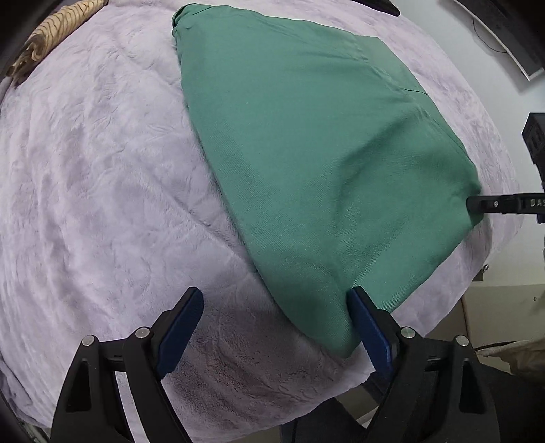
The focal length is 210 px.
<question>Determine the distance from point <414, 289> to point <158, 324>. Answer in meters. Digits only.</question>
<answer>0.161</answer>
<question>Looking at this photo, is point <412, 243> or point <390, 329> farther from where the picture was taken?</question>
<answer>point <412, 243></answer>
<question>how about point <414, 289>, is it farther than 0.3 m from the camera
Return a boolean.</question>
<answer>False</answer>
